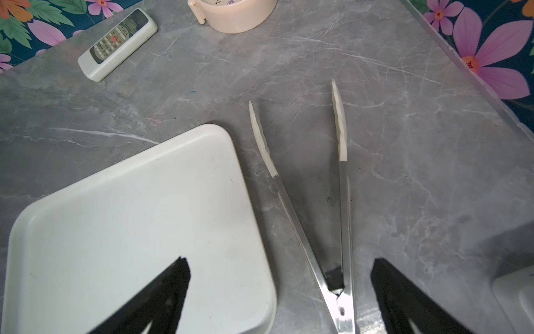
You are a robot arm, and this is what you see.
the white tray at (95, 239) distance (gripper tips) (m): 0.263
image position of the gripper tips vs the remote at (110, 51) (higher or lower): lower
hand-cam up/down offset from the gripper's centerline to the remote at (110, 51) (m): up by 0.100
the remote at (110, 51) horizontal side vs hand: left
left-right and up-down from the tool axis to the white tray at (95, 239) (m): left by 0.222, down by 0.094
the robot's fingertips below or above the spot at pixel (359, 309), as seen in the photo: above
